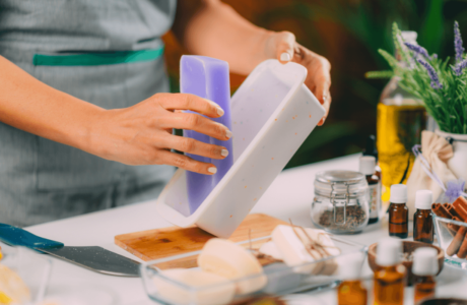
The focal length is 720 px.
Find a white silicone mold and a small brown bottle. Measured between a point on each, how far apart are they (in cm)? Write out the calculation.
White silicone mold: at (254, 148), depth: about 86.0 cm
Small brown bottle: at (372, 186), depth: about 98.6 cm
Difference across the image: about 17.2 cm
Depth difference = 98.6 - 86.0 = 12.6 cm
Straight-line distance = sqrt(difference across the image^2 + depth difference^2) = sqrt(17.2^2 + 12.6^2) = 21.3 cm
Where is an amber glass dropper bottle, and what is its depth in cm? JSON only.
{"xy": [398, 211], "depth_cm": 91.6}
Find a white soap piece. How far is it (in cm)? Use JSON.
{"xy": [232, 264], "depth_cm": 70.0}
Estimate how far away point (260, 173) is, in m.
0.882
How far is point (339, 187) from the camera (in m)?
0.921
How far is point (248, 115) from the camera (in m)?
0.978
